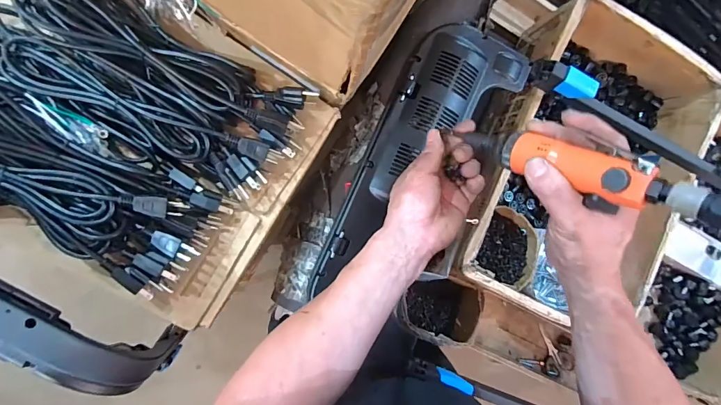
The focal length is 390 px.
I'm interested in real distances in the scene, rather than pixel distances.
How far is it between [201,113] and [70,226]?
19.0cm

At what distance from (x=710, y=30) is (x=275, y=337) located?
1870mm

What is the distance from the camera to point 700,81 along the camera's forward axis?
723 mm

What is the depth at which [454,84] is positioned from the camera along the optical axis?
1.768ft

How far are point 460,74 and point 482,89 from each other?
1.48 inches

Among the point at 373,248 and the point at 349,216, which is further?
the point at 349,216

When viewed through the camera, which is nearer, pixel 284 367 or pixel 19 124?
pixel 284 367

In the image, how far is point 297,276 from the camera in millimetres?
568

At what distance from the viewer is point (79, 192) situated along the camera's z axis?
1.432ft

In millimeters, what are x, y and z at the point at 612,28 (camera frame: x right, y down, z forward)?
(451, -313, 701)

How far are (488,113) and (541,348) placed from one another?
1.741 ft

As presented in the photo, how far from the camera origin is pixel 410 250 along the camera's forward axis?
42.3cm

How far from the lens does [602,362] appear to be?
0.380 m

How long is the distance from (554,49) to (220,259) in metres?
0.609

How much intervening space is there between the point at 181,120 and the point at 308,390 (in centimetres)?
34.0

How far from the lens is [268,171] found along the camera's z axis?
502 mm

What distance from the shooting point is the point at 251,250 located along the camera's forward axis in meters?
0.501

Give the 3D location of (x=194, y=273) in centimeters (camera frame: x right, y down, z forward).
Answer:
(-20.9, 8.9, 49.2)

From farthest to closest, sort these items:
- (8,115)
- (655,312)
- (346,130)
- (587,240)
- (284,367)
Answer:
(655,312)
(346,130)
(8,115)
(284,367)
(587,240)

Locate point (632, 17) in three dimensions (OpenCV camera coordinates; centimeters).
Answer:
(45.4, -30.8, 65.1)

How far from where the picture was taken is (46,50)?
0.437m

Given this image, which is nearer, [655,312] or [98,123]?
[98,123]

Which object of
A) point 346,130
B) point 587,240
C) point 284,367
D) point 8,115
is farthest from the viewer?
point 346,130
